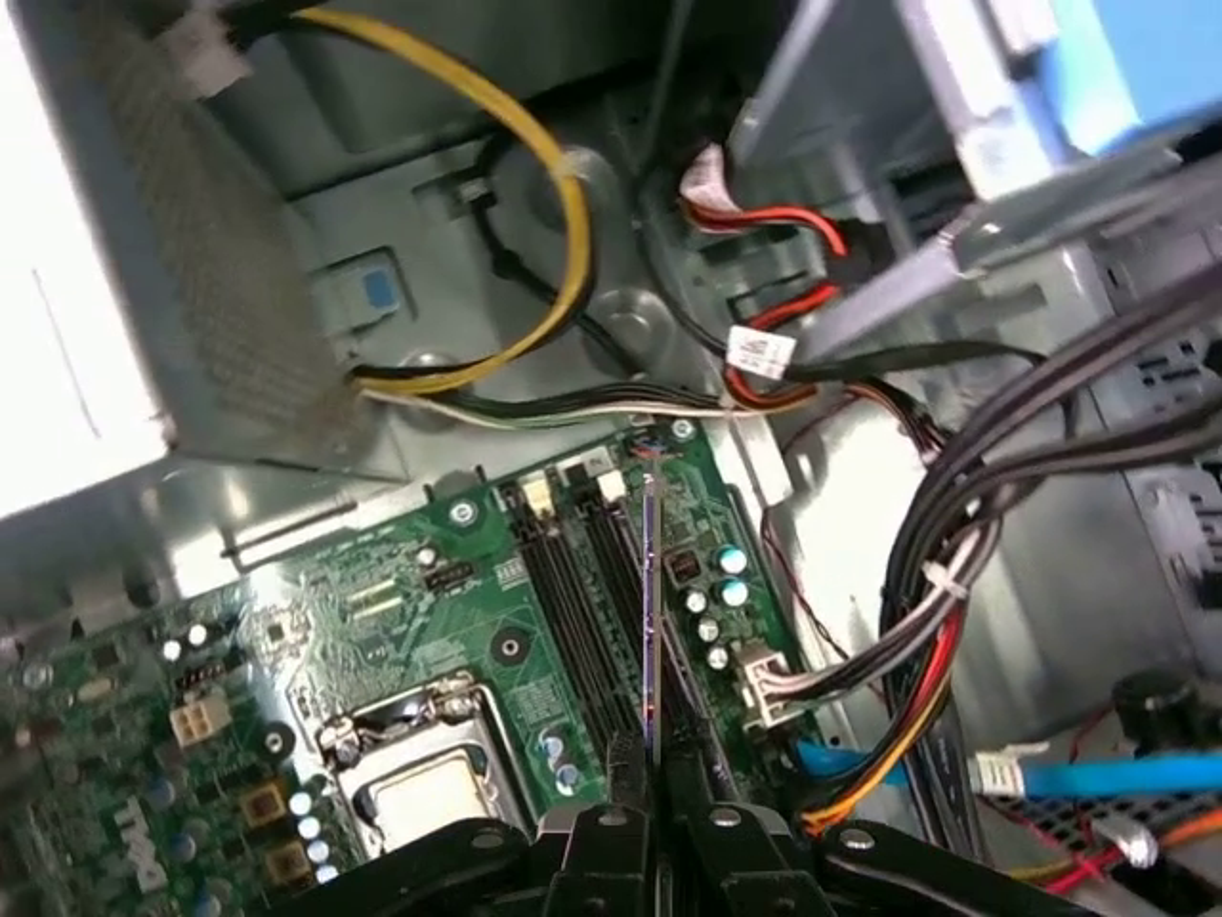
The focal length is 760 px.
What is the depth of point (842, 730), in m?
0.248
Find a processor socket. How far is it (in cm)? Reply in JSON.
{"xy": [422, 763], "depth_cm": 22.3}
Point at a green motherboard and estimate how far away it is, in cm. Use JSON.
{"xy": [180, 765], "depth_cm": 22.3}
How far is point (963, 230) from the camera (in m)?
0.105
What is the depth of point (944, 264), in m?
0.109
